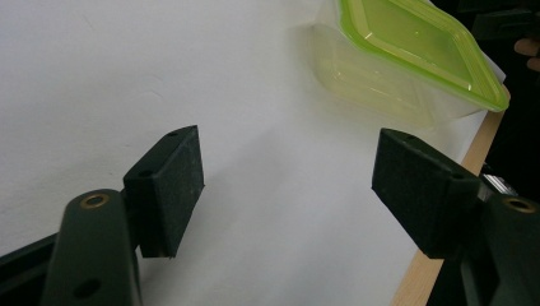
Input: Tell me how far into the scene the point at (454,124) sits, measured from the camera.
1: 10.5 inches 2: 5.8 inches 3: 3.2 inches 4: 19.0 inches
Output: 1
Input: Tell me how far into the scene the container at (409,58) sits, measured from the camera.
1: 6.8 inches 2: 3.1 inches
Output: 1
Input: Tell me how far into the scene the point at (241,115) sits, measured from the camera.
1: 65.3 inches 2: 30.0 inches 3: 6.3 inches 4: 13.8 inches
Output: 3
